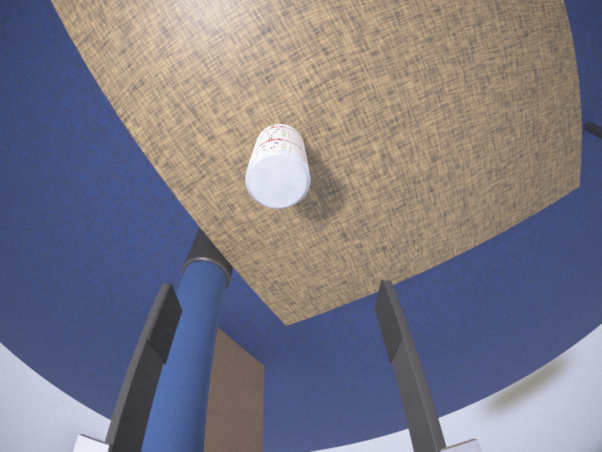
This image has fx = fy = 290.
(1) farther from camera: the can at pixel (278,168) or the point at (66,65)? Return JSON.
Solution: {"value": "point at (66,65)"}
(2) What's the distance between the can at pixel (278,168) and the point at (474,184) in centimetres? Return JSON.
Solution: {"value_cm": 35.6}
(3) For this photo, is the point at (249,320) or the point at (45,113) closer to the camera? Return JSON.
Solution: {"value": "point at (45,113)"}
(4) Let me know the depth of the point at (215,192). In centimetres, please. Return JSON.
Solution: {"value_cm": 42.0}
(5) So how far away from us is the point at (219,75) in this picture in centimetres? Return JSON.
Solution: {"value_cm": 32.8}
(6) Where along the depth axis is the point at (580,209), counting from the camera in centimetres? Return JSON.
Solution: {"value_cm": 131.4}
